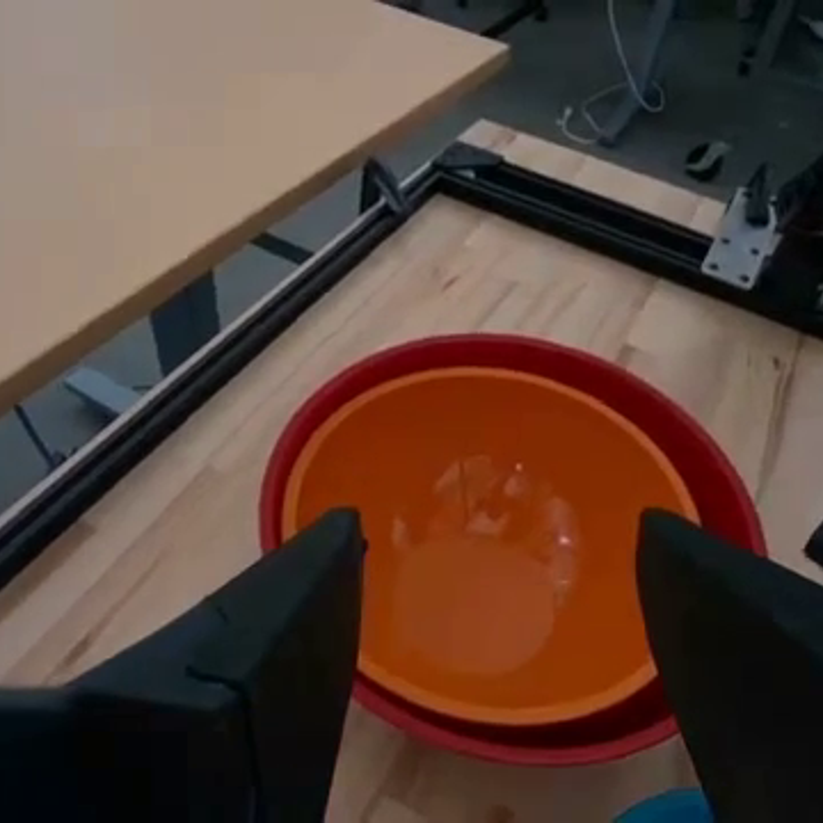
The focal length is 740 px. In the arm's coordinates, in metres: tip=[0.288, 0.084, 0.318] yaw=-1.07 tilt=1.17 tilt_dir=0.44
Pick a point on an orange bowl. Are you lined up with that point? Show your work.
Orange bowl: pixel (478, 549)
Going straight down, the gripper lands: below the picture
Gap right in the picture ≈ 0.044 m
Gap up in the picture ≈ 0.213 m
Picture right, in the arm's axes = (cos(yaw), sin(yaw)) = (cos(-1.07), sin(-1.07)) = (0.480, -0.877)
Picture up, in the arm's axes = (-sin(yaw), cos(yaw)) = (0.877, 0.480)
Move = gap right × picture right + gap up × picture up = 0.044 × (0.480, -0.877) + 0.213 × (0.877, 0.480) = (0.208, 0.064) m
New position = tip + move = (0.288, 0.084) + (0.208, 0.064) = (0.496, 0.148) m
Distance to move = √(0.208² + 0.064²) = 0.218 m
Lined up (within 0.02 m)? 0.218 ≥ 0.02, so no
